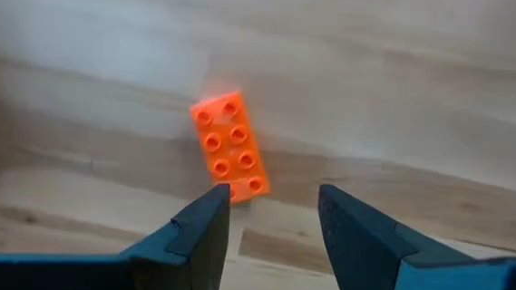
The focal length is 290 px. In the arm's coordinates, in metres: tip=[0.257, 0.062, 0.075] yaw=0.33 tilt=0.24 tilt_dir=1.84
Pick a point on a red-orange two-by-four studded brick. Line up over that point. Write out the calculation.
Red-orange two-by-four studded brick: at (229, 146)
Spot straight below the gripper: (266, 163)
Offset right in the image ≈ -0.023 m
Offset up in the image ≈ 0.013 m
Image right, in the arm's axes = (cos(yaw), sin(yaw)) = (cos(0.33), sin(0.33)) = (0.946, 0.324)
Image up, in the arm's axes = (-sin(yaw), cos(yaw)) = (-0.324, 0.946)
Move = offset right × image right + offset up × image up = -0.023 × (0.946, 0.324) + 0.013 × (-0.324, 0.946) = (-0.026, 0.005) m
Target = tip + move = (0.257, 0.062) + (-0.026, 0.005) = (0.231, 0.067) m
Length of the move = √((-0.026)² + 0.005²) = 0.026 m
Lined up before moving (within 0.02 m)? 0.026 ≥ 0.02, so no
